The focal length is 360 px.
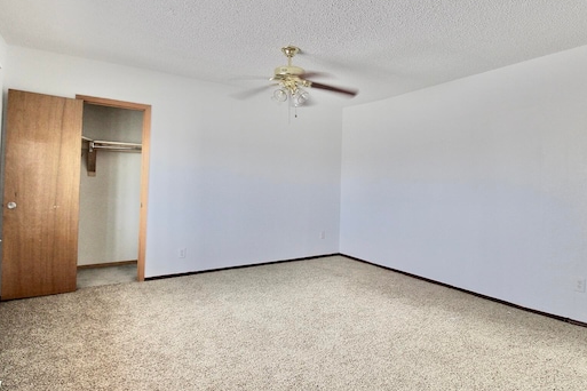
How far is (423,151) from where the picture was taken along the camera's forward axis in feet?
14.7

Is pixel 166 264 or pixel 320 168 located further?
pixel 320 168

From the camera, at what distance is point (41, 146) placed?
3.63 meters

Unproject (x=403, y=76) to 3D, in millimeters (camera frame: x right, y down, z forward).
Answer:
(1254, -1360, 3989)

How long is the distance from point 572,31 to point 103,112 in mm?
5176

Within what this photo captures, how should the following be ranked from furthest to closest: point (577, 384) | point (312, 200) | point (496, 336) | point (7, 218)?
point (312, 200), point (7, 218), point (496, 336), point (577, 384)

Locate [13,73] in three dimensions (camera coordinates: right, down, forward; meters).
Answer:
(-2.70, -1.18, 3.61)

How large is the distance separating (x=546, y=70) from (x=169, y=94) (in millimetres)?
4016

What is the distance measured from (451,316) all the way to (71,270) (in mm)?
3759

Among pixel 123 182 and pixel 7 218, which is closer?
pixel 7 218

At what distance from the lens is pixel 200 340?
107 inches

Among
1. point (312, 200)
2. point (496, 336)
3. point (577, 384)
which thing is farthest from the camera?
point (312, 200)

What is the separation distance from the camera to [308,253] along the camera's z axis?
18.2ft

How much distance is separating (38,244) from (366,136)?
4231 millimetres

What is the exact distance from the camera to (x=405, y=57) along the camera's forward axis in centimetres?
342

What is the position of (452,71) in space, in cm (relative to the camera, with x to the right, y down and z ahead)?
(173, -135, 379)

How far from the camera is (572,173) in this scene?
10.1 feet

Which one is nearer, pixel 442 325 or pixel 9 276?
pixel 442 325

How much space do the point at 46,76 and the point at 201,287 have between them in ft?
8.80

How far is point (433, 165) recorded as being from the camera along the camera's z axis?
14.3 ft

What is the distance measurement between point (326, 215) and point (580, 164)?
3.43m

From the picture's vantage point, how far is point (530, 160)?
3381 millimetres

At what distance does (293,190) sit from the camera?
5.39 metres
